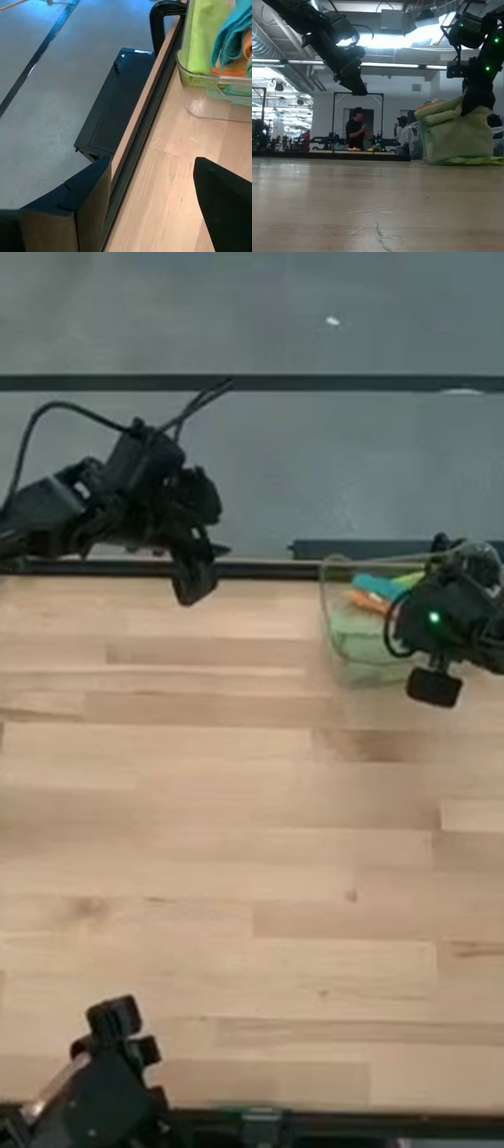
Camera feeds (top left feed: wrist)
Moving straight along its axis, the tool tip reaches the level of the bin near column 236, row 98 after 19.6 cm.
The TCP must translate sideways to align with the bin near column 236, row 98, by 12.5 cm right.
